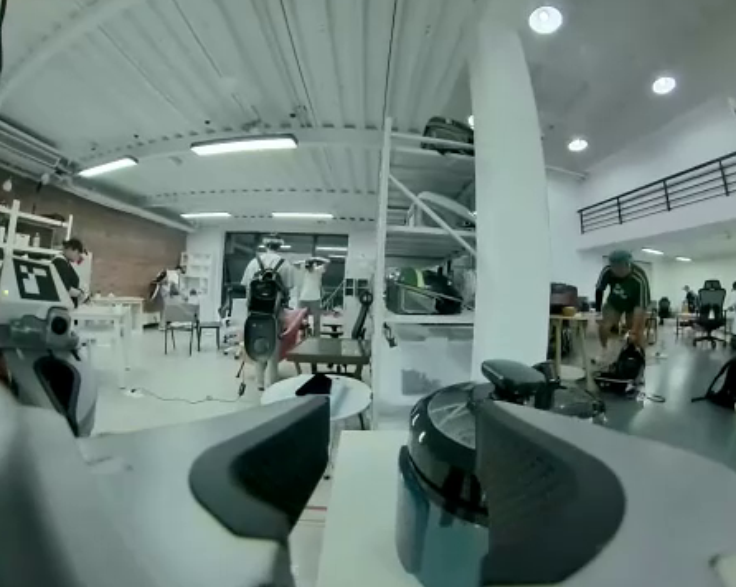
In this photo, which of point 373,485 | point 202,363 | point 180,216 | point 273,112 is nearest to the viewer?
point 373,485

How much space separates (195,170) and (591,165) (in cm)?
958.0

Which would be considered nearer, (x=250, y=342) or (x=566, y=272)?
(x=250, y=342)

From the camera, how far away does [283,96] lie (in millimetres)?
1975

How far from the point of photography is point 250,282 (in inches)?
99.46

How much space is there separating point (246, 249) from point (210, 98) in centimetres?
387.4

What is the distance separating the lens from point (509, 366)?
267 millimetres

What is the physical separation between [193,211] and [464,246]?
591.2 centimetres

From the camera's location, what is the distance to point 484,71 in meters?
0.916

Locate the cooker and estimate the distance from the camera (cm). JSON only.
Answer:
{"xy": [444, 503], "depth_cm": 19.5}

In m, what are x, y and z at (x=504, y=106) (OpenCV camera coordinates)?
(0.613, -0.883, 0.883)

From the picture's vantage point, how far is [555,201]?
18.119 ft

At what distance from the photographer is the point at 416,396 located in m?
1.238

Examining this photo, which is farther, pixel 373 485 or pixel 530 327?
pixel 530 327

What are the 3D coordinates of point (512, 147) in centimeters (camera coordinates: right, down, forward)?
(62.2, -64.8, 88.4)

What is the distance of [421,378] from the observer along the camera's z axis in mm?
1249

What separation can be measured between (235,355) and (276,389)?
3.338 metres

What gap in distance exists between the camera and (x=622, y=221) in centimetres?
432.1
